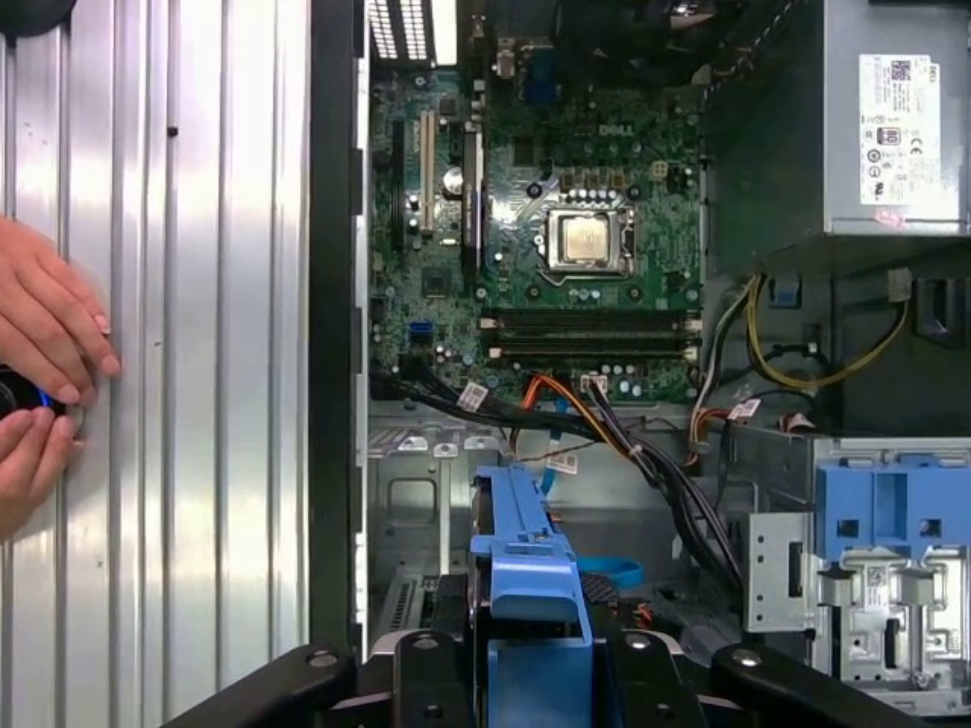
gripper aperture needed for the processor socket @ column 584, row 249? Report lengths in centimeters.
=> approx. 5.6 cm
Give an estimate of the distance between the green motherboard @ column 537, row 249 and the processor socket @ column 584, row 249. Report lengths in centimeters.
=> approx. 3.5 cm
